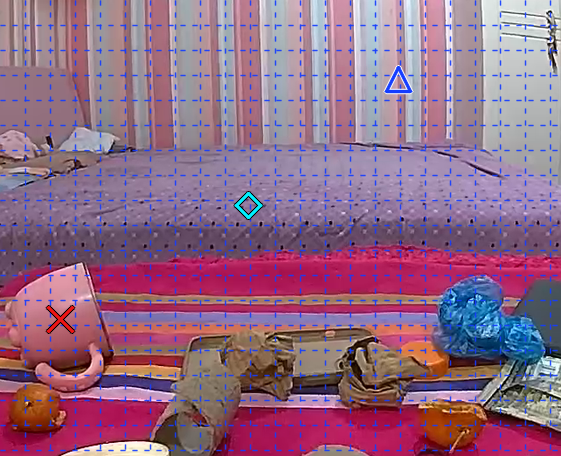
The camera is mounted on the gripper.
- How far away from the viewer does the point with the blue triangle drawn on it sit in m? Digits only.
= 2.94
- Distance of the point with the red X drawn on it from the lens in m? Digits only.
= 0.37
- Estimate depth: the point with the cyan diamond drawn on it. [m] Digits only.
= 1.19
